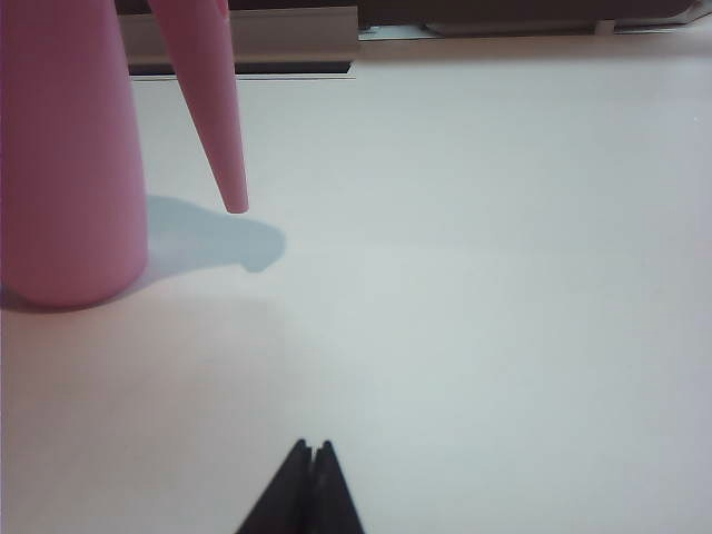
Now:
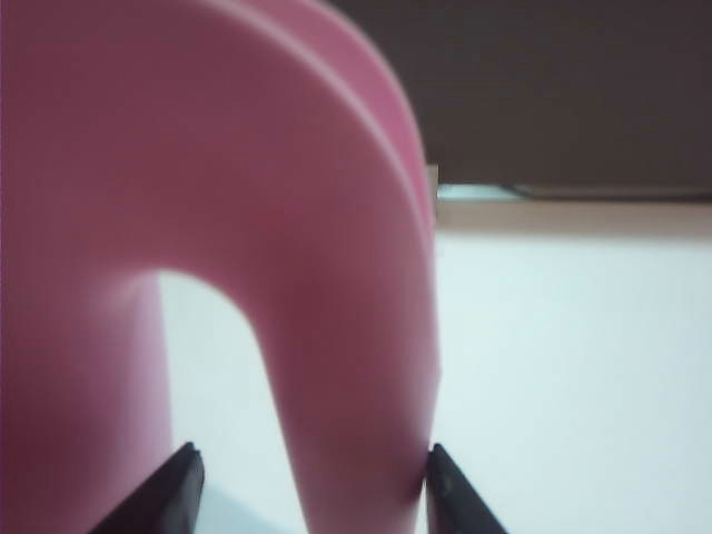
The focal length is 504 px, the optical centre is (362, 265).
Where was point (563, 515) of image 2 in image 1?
[381, 202]
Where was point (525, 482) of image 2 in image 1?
[365, 190]
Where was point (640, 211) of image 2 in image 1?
[526, 40]
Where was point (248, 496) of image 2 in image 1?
[194, 205]
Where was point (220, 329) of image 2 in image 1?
[176, 130]
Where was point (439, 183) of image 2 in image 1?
[362, 23]
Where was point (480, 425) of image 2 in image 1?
[347, 168]
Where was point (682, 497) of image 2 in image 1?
[457, 192]
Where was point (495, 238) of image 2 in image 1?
[400, 64]
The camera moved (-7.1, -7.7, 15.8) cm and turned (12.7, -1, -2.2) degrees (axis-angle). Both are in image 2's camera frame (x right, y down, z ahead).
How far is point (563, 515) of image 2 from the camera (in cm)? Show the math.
Match in image 1: (381, 202)
Lens distortion: small
With the camera's turn undone = (381, 202) rotated by (-12.7, 1, 2.2) degrees = (390, 315)
Disparity in y = 315 − 515 = -200 px
Pixels from centre = 315 − 265 = 50 px
Depth = (focal length × move down − pixels from centre × move ahead) ÷ disparity = (504 × (-7.7) − 50 × 15.8) ÷ (-200) = (-3880.8 − 790) ÷ (-200) = -4670.8 ÷ (-200) = 23.4 cm
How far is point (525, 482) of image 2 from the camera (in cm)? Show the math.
Match in image 1: (365, 190)
Lens distortion: small
With the camera's turn undone = (365, 190) rotated by (-12.7, 1, 2.2) degrees = (374, 303)
Disparity in y = 303 − 482 = -179 px
Pixels from centre = 303 − 265 = 38 px
Depth = (focal length × move down − pixels from centre × move ahead) ÷ disparity = (504 × (-7.7) − 38 × 15.8) ÷ (-179) = (-3880.8 − 600.4) ÷ (-179) = -4481.2 ÷ (-179) = 25.0 cm
